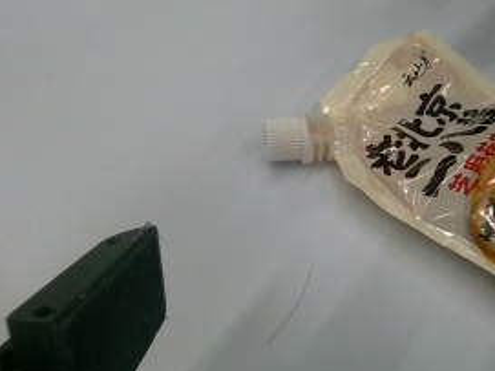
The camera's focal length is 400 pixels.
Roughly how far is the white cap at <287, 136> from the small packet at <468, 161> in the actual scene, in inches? The distance is about 2.8 in.
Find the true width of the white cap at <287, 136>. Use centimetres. Approximately 1.9 cm.
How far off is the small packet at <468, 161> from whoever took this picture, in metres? Depth: 0.148 m.
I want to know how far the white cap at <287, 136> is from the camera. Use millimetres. Approximately 163 mm.
